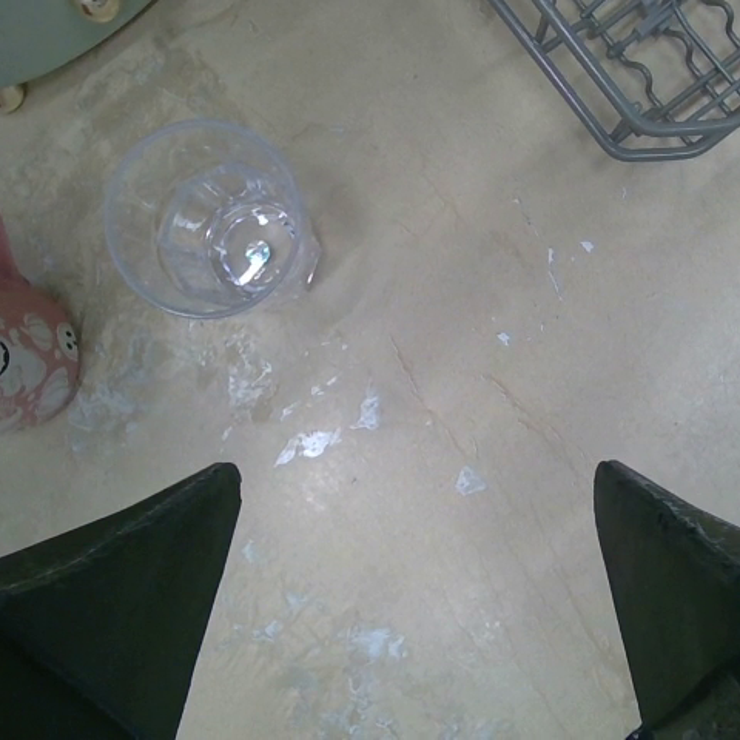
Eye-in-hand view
Report fingertip-to-pink patterned mug at <11, 338> range.
(1) 13.3 centimetres
(2) 43.9 centimetres
(3) 7.3 centimetres
(4) 24.2 centimetres
Answer: (4) 24.2 centimetres
